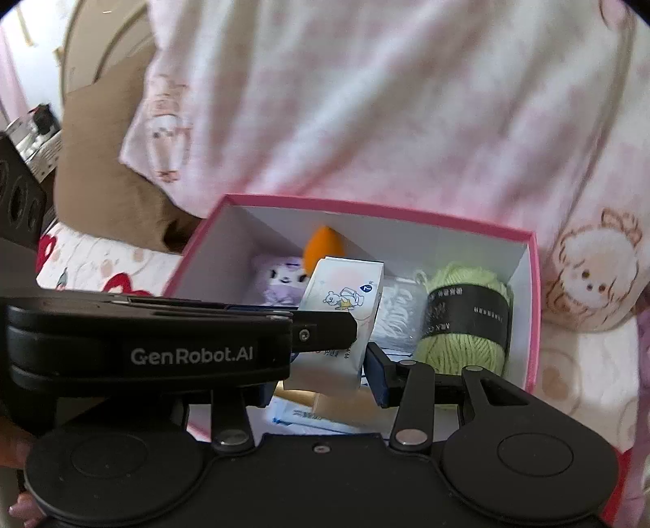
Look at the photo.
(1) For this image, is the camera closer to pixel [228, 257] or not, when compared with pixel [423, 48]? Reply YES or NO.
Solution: NO
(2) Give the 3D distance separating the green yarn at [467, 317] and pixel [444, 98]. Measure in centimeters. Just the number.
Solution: 16.3
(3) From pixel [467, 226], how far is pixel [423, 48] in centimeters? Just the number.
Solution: 13.7
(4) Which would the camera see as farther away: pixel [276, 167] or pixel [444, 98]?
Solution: pixel [276, 167]
